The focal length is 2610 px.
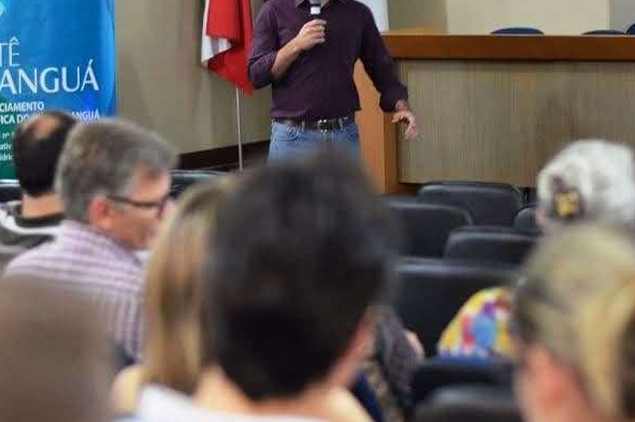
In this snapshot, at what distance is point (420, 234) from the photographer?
738cm

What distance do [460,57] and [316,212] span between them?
10.2m

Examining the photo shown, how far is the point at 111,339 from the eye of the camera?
4.61 meters

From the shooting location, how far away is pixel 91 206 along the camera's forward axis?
5.14 m

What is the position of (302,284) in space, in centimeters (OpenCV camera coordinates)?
(-1, 7, 252)

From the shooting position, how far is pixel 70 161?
5.22 m

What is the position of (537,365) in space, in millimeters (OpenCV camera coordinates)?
(210, 147, 2481)

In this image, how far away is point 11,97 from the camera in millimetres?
12556

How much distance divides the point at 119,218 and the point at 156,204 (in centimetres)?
10

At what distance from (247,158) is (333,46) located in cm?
773

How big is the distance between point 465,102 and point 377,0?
16.2 feet

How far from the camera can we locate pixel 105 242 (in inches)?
196

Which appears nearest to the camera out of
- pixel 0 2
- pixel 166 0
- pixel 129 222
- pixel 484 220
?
pixel 129 222

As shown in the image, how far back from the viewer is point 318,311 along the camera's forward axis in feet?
8.27

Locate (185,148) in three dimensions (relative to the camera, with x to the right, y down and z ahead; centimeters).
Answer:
(-86, -41, 1701)

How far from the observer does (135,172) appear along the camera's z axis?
519cm

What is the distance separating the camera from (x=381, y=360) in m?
4.26

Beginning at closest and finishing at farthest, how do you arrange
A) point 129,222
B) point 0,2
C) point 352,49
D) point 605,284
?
point 605,284 → point 129,222 → point 352,49 → point 0,2

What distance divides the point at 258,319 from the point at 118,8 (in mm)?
13585

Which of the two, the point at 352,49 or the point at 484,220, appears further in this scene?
the point at 352,49

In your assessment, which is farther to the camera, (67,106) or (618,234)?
(67,106)

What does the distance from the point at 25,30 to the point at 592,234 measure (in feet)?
34.3

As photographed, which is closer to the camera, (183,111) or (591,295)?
(591,295)
